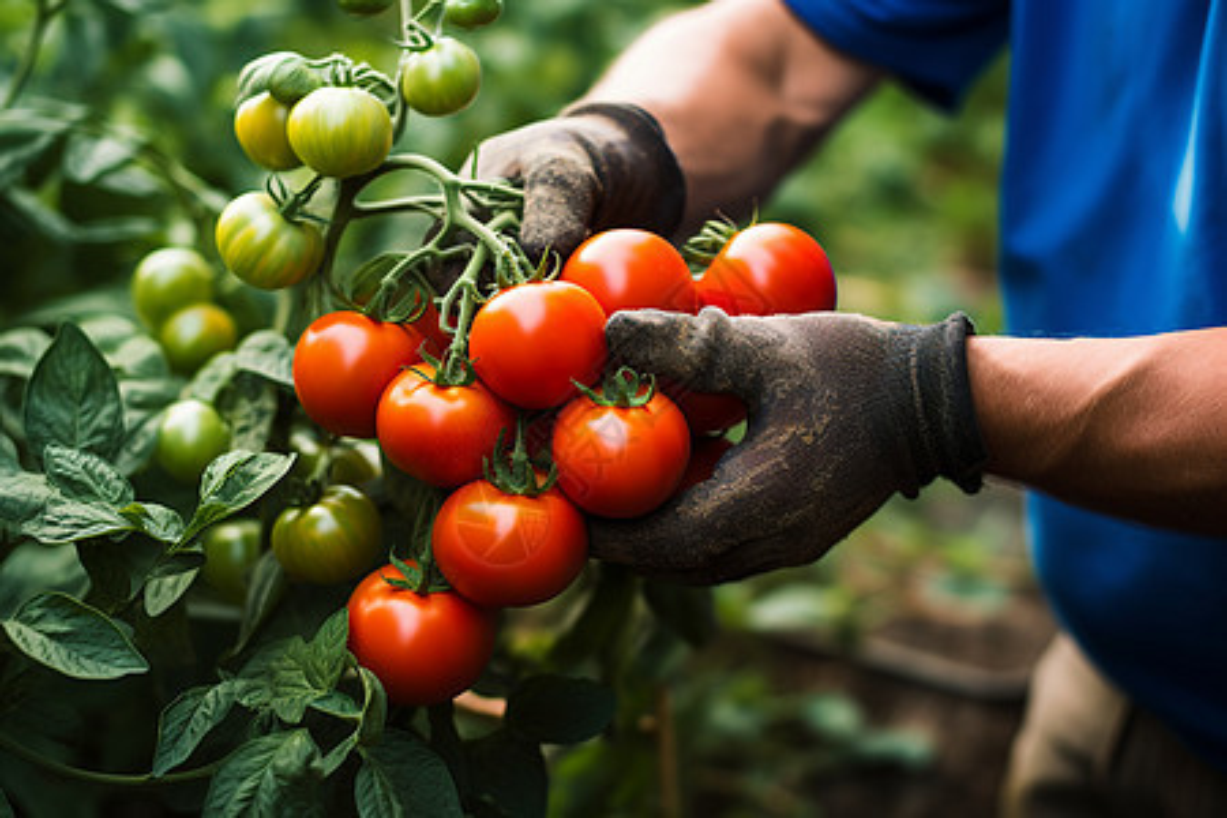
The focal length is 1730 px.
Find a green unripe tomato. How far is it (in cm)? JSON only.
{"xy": [328, 535], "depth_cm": 77.0}
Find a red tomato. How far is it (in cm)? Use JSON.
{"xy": [508, 543], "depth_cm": 73.0}
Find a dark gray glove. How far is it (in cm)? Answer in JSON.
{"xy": [797, 434], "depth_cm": 78.4}
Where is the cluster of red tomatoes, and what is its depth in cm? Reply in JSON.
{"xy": [546, 421], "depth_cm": 78.9}
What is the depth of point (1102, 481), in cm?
83.2
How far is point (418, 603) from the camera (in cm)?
75.1
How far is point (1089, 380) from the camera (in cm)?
81.5
